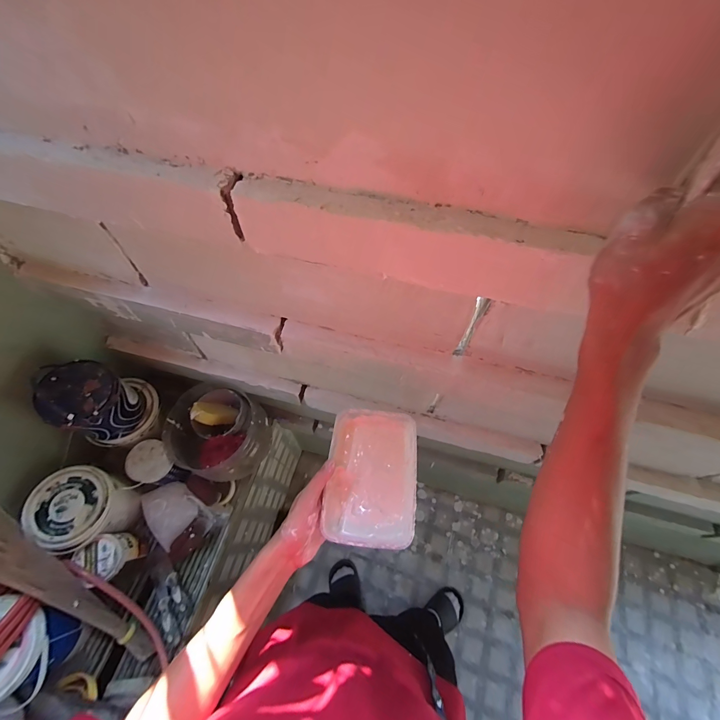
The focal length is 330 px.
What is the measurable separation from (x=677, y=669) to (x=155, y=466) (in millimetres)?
1900

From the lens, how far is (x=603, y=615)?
267 millimetres

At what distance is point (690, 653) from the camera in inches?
47.16

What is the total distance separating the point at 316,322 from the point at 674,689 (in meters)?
1.79

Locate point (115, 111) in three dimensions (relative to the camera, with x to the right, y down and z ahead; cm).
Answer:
(-26.8, -27.3, 35.7)

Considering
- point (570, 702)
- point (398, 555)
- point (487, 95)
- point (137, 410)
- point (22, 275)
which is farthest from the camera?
point (398, 555)

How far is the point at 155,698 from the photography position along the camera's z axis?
0.32 meters

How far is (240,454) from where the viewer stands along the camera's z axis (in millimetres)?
826

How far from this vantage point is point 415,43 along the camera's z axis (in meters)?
0.25

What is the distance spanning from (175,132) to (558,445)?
509mm

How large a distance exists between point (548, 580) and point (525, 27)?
42.9 cm

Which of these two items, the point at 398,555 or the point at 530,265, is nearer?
the point at 530,265

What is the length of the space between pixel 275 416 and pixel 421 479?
2.600ft

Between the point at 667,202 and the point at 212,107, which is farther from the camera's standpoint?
the point at 212,107

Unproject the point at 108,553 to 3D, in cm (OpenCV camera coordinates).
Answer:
(-57.2, 43.9, 74.1)

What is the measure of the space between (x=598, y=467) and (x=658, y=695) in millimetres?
1647

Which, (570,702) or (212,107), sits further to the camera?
(212,107)

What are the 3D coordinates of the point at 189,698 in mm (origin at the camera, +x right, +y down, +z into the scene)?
(-169, 333, 321)

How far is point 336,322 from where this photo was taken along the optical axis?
1.924 feet

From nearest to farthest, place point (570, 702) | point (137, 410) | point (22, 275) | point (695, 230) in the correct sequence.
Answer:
1. point (695, 230)
2. point (570, 702)
3. point (22, 275)
4. point (137, 410)

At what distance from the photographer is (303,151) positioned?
335 millimetres

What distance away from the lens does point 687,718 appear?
3.618 feet

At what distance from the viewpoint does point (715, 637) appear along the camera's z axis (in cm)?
121.9
